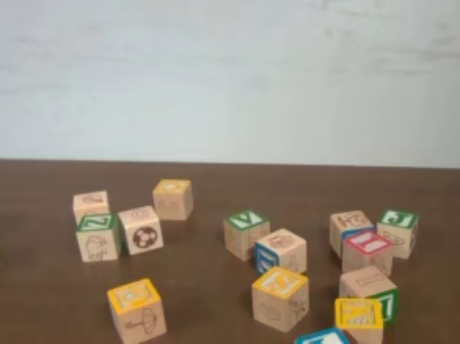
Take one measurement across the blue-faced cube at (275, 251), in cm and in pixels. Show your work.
Real size: about 3.9 cm
Endpoints: (256, 251), (305, 251)
Size in pixels = 305 - 256 = 49 px
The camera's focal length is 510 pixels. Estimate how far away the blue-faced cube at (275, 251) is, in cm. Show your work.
Depth = focal length * real size / size in pixels = 510 * 3.9 / 49 = 40.6 cm
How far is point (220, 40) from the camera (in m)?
0.56
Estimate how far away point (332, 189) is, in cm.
56.8
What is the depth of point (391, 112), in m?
0.59
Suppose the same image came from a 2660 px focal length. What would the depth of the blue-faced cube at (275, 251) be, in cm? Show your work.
Depth = focal length * real size / size in pixels = 2660 * 3.9 / 49 = 211.7 cm
